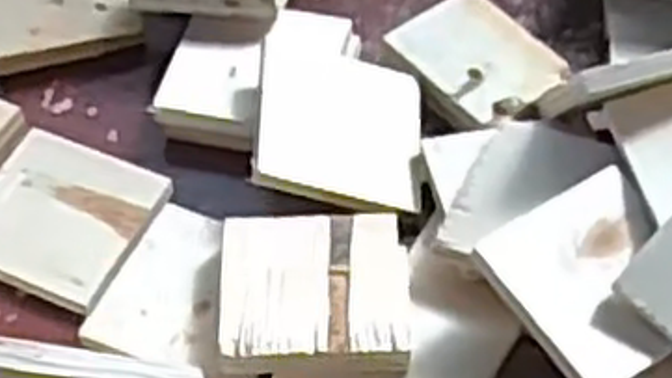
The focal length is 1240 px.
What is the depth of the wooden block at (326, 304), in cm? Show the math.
Endpoints: (218, 294), (409, 294)
Real span ~ 9.3 cm
Apparent span = 409 - 218 = 191 px
Depth = focal length * real span / apparent span = 1240 * 9.3 / 191 = 60.4 cm
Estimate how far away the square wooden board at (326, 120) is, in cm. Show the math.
Endpoints: (255, 139), (420, 138)
Real span ~ 8.8 cm
Apparent span = sqrt((420 - 255)**2 + (139 - 138)**2) = 165 px
Depth = focal length * real span / apparent span = 1240 * 8.8 / 165 = 66.1 cm
